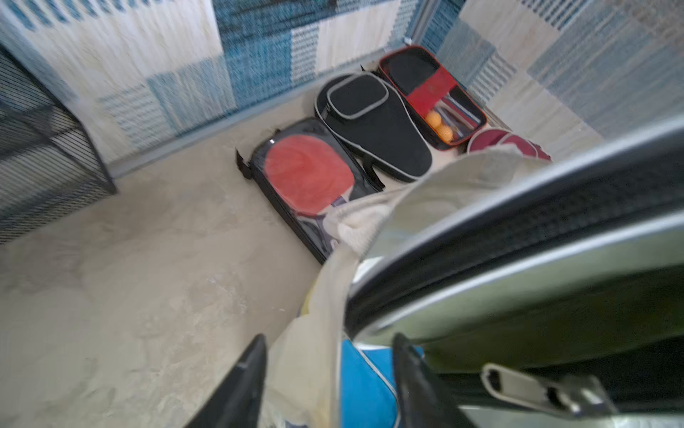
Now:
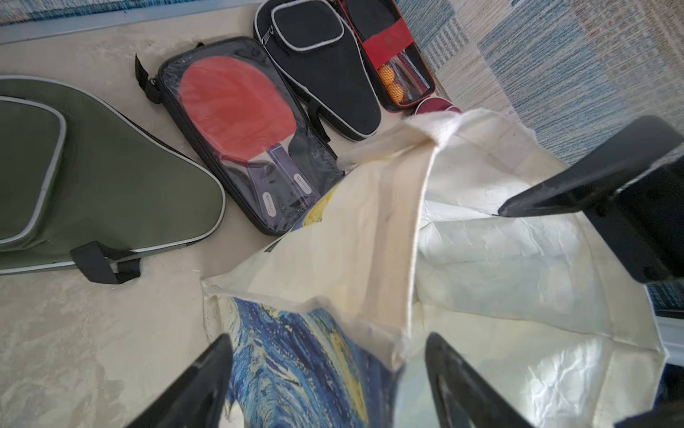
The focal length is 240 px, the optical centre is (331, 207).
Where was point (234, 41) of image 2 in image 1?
[301, 123]
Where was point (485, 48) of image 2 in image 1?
[537, 73]
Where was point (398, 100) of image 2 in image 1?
[448, 139]
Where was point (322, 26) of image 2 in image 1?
[369, 93]
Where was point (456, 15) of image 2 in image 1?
[498, 50]
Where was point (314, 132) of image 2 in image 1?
[370, 182]
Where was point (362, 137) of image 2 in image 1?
[415, 180]
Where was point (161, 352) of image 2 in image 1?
hidden
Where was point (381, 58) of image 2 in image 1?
[426, 106]
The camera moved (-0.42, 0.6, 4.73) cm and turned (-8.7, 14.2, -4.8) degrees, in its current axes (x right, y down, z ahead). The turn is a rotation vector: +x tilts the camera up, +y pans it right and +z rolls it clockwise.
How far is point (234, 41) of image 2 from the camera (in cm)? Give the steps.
In image 1: (301, 123)
Lens distortion: small, but non-square pixels can throw off triangulation
Depth by eye ≈ 36.5 cm
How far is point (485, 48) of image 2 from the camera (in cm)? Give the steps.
In image 1: (537, 73)
Lens distortion: small, but non-square pixels can throw off triangulation
Depth by eye ≈ 55.9 cm
